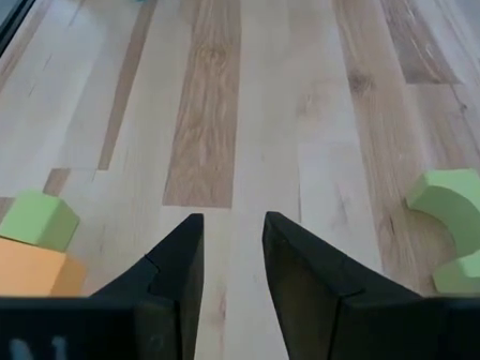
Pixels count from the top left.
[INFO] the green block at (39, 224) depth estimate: 8 in.
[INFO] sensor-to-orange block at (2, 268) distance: 7 in.
